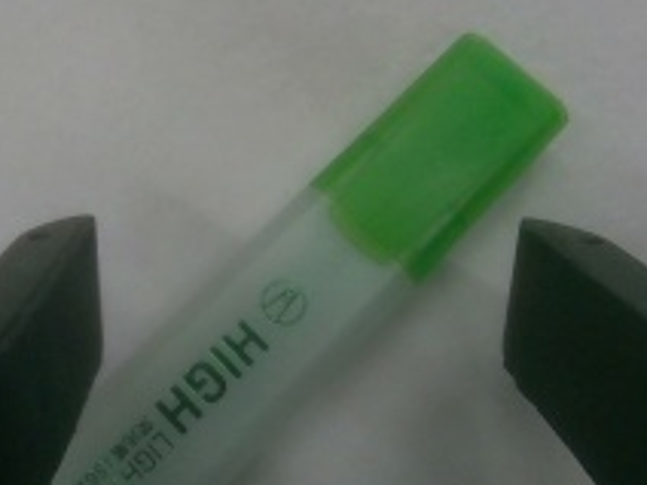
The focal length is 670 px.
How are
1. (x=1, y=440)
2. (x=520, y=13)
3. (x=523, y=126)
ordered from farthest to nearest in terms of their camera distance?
(x=520, y=13), (x=523, y=126), (x=1, y=440)

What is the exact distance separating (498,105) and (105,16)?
76 mm

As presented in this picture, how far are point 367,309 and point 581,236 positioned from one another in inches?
1.29

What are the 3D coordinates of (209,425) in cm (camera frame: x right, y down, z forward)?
(-1.7, 2.7, 9.9)

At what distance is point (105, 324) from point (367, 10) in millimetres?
78

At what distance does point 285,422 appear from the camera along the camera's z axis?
0.115m

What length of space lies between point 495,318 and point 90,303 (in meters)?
0.070

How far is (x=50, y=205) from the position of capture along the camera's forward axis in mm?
117

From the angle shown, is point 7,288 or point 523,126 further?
point 523,126

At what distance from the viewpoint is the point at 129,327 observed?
115 mm

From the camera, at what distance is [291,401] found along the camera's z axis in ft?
0.340

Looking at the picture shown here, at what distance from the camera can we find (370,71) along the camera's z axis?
0.127 meters

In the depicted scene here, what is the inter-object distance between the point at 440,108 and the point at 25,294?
72mm

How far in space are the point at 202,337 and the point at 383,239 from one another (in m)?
0.032

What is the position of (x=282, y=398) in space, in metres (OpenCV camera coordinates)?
(-0.007, 0.024, 0.102)

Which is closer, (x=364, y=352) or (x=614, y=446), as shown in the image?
(x=614, y=446)

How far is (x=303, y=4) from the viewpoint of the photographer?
12.9 centimetres

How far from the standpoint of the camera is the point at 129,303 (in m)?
0.116

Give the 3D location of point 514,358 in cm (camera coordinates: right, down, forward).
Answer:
(2.8, 1.7, 10.2)

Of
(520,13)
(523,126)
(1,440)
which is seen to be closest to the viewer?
(1,440)

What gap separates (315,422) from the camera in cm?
11.5

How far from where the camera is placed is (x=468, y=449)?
11.7 cm
